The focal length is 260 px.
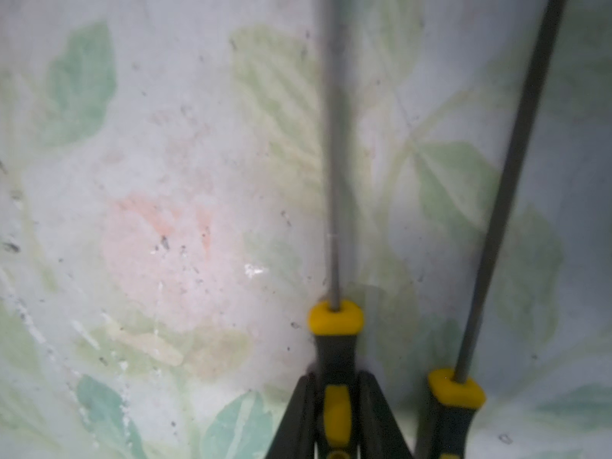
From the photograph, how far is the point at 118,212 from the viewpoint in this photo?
85mm

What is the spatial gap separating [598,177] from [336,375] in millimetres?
94

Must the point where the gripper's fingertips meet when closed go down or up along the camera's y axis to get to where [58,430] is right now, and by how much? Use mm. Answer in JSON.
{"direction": "down", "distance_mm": 25}

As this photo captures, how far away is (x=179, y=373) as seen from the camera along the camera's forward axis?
100 mm

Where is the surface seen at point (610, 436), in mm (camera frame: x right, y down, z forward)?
(115, 73, 86)

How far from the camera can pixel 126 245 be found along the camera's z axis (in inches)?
3.47

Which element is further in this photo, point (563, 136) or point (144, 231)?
point (144, 231)

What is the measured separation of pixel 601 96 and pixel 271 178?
0.090 meters

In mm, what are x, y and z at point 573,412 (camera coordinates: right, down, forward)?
(99, 63, 85)

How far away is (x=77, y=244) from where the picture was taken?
90 millimetres

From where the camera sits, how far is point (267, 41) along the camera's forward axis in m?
0.069

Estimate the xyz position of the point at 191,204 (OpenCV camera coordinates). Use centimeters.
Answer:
(-3.5, -0.7, 8.2)

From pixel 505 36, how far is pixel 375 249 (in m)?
0.061

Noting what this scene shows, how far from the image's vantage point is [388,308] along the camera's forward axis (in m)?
0.083

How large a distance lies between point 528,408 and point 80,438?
179mm

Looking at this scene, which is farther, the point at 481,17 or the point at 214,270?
the point at 214,270

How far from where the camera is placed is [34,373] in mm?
107

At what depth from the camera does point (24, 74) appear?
0.078m

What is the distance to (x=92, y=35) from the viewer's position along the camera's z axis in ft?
0.241

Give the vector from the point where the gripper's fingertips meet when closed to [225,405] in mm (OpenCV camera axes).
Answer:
(-40, 11, 8)

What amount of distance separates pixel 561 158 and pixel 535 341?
56 mm

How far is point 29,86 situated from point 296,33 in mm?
75

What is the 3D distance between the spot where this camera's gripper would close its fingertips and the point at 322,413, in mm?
14

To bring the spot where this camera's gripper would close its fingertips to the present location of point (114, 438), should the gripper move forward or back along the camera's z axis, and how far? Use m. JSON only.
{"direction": "forward", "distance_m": 0.018}
